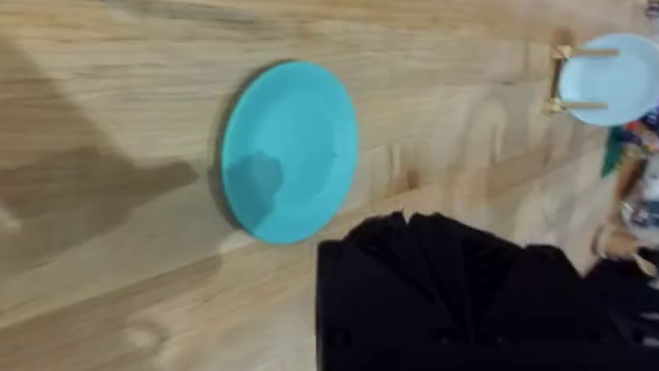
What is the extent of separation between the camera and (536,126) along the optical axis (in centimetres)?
60.5

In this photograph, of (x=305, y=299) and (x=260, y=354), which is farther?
(x=305, y=299)

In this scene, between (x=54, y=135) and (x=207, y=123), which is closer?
(x=54, y=135)

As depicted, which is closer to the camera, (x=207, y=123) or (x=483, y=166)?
(x=207, y=123)

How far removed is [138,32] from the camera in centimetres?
19.8

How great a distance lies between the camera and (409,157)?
388mm

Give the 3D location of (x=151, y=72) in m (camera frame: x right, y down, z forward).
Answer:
(-0.085, -0.054, 0.205)

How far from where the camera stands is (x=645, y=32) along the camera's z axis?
3.194 feet

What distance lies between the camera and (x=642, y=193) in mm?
2219

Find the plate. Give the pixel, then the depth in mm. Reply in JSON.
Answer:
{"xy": [286, 151], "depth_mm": 272}

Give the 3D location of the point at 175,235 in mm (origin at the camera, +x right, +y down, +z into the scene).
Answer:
(-83, 27, 229)

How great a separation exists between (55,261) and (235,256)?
3.91 inches

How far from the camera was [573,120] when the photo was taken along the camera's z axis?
72.5 cm

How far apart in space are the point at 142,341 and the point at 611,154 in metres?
1.048

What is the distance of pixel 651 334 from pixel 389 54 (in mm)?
1983

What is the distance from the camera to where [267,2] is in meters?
0.247

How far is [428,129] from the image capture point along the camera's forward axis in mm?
402

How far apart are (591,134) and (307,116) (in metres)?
0.742
